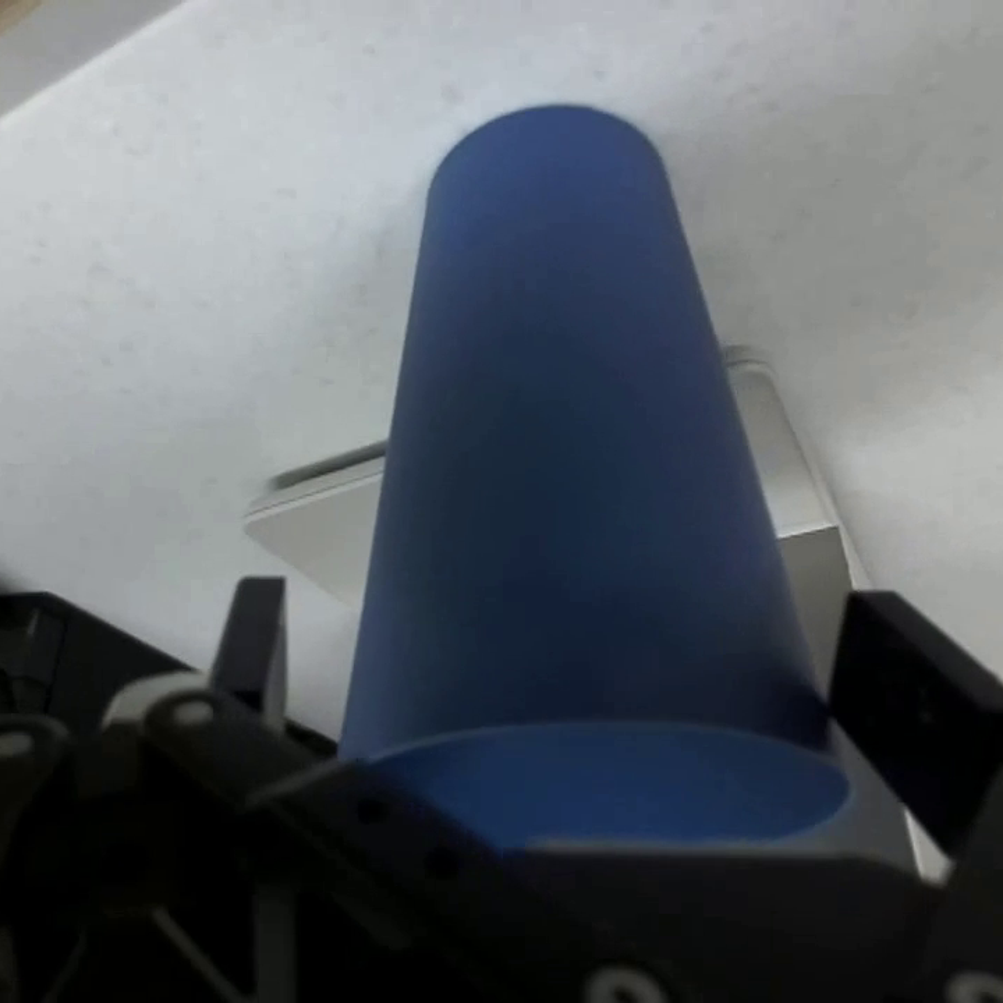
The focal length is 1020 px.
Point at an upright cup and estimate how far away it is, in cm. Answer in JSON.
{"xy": [577, 460], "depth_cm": 16.5}
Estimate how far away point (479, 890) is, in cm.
8.1
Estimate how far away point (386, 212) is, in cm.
25.9
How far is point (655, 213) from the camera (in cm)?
21.3
